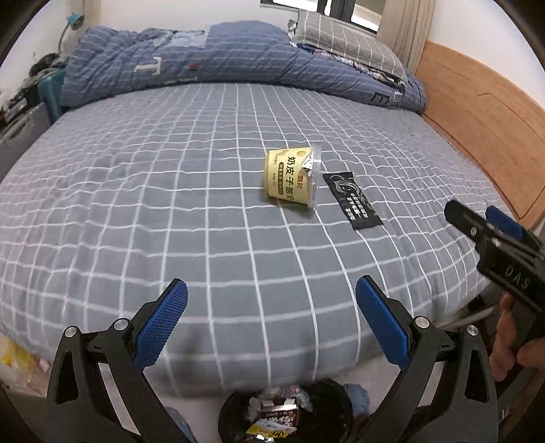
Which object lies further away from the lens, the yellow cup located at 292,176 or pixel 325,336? the yellow cup located at 292,176
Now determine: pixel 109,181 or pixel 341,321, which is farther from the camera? pixel 109,181
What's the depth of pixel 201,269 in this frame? about 20.8 cm
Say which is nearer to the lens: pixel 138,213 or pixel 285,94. pixel 138,213
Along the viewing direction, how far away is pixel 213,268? about 21.1 cm
